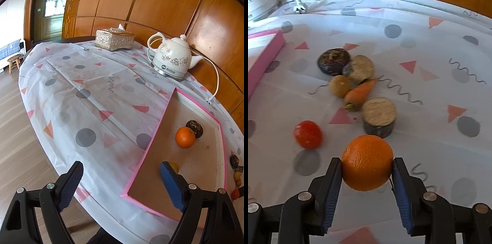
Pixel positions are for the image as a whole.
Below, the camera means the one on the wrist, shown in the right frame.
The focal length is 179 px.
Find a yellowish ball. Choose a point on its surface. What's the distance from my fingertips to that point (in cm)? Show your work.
Where the fingertips would meet: at (368, 163), depth ≈ 12.9 cm
Yellowish ball: at (340, 85), depth ≈ 21.1 cm
Ahead = object depth - fingertip depth = 21.1 - 12.9 = 8.2 cm
Right of the fingertips ≈ -3.2 cm
Down from the fingertips ≈ -7.1 cm
Total distance = sqrt(ahead^2 + right^2 + down^2) = sqrt(8.2^2 + (-3.2)^2 + (-7.1)^2) = 11.3 cm
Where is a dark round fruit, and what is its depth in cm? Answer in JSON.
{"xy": [333, 61], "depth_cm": 23.4}
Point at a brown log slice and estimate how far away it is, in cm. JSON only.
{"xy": [378, 117], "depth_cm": 17.7}
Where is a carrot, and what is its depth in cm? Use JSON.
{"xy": [360, 92], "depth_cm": 20.8}
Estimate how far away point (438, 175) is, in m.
0.165
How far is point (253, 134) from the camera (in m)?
0.198
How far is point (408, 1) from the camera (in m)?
0.345
